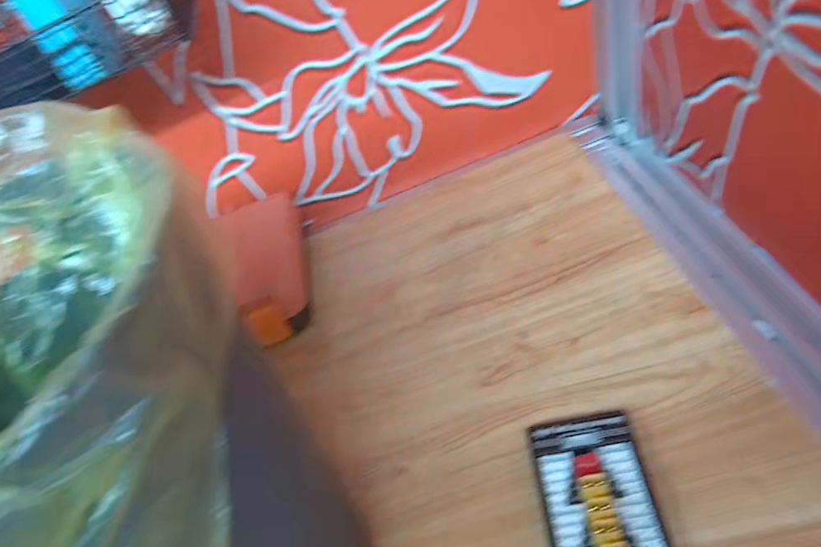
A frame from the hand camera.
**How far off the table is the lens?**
0.374 m

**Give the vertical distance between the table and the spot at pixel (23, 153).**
0.292 m

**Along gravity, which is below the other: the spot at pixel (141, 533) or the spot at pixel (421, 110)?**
The spot at pixel (421, 110)

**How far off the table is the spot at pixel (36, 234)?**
0.257 m

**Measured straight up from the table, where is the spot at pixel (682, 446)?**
0.000 m

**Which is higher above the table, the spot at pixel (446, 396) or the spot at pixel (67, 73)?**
The spot at pixel (67, 73)

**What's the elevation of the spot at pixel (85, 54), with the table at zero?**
0.284 m

